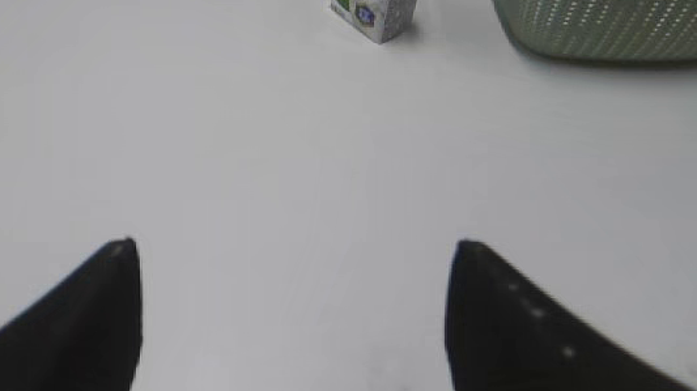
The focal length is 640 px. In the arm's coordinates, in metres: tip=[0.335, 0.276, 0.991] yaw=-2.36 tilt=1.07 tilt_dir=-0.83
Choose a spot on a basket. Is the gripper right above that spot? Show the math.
Basket: pixel (593, 7)
Spot straight below the gripper: below the picture
Error right in the picture ≈ 0.234 m
Error up in the picture ≈ 0.311 m
Picture right, in the arm's axes = (cos(yaw), sin(yaw)) = (cos(-2.36), sin(-2.36)) = (-0.710, -0.704)
Picture up, in the arm's axes = (-sin(yaw), cos(yaw)) = (0.704, -0.710)
Move = error right · picture right + error up · picture up = 0.234 · (-0.710, -0.704) + 0.311 · (0.704, -0.710) = (0.053, -0.386) m
Target = tip + move = (0.335, 0.276) + (0.053, -0.386) = (0.388, -0.110) m
Distance to move = √(0.053² + (-0.386)²) = 0.390 m
Lined up (within 0.02 m)? 0.390 ≥ 0.02, so no
